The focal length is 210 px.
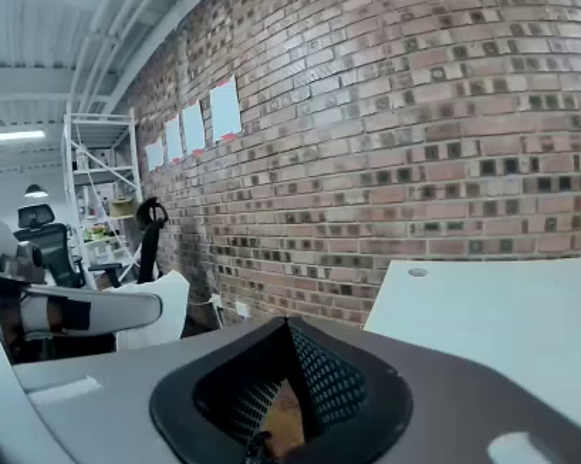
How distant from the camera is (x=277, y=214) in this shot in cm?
93.9

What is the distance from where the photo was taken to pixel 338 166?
73.9 cm

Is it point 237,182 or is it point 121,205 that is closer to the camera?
point 237,182

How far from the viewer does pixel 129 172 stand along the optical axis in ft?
5.695

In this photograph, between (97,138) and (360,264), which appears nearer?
(360,264)

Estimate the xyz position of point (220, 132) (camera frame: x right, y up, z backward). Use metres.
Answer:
(-0.365, 0.516, -1.019)

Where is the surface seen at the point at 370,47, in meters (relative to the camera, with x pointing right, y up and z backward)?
(0.275, 0.621, -0.556)

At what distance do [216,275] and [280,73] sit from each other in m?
1.179

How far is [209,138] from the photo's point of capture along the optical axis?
107.5 centimetres

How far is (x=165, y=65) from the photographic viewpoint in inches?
47.13

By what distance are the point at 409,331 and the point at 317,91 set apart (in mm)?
801

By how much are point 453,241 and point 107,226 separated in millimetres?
3540

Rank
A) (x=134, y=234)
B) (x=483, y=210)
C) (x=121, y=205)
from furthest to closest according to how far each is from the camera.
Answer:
(x=134, y=234), (x=121, y=205), (x=483, y=210)

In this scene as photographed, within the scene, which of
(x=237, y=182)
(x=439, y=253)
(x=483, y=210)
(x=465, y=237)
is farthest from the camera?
(x=237, y=182)

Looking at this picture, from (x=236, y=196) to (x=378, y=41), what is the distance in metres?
0.898

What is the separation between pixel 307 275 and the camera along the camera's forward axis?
928mm

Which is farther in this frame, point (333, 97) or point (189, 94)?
point (189, 94)

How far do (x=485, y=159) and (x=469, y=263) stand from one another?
31.7 cm

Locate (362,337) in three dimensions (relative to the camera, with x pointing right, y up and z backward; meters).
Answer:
(0.030, -0.045, -0.085)

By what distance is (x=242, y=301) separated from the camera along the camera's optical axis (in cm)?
122.7

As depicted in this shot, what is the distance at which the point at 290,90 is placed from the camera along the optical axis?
2.484 feet

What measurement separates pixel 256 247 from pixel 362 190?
0.587 m

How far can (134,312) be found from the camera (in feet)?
0.462
